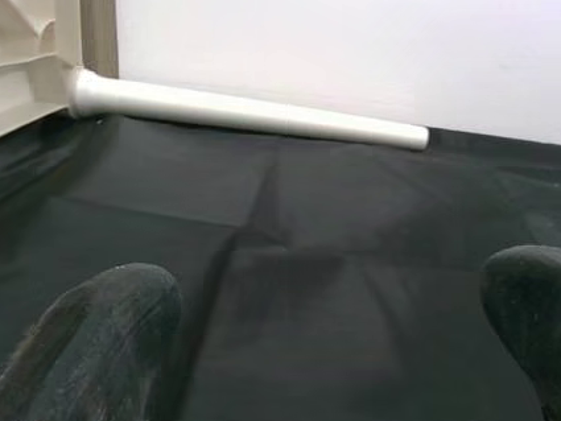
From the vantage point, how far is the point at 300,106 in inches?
25.27

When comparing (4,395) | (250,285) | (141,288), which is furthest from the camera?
(250,285)

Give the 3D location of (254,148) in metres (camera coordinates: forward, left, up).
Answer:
(0.526, 0.026, 0.061)

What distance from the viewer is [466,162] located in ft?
1.784

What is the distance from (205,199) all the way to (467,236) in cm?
18.6

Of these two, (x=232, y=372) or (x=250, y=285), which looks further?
(x=250, y=285)

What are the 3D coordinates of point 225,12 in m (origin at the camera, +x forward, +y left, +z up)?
(0.613, 0.063, 0.226)

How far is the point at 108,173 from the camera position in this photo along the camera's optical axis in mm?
418

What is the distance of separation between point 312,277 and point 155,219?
11.5 cm

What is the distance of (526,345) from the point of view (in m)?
0.087

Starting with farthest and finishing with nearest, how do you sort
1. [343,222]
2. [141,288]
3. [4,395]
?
[343,222] → [141,288] → [4,395]

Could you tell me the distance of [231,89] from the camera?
643 mm

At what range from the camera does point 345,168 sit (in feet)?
1.608

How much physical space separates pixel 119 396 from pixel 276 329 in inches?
6.67

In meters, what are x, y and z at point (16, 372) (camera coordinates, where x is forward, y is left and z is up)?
(0.063, 0.031, -0.019)

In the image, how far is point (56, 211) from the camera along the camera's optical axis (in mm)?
338

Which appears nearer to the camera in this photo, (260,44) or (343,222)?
(343,222)

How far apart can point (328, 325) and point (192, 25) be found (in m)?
0.478

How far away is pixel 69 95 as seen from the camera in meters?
0.566

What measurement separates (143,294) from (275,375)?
5.43 inches

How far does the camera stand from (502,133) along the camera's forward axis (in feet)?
2.079

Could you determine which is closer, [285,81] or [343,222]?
[343,222]

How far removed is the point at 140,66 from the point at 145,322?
0.611 meters
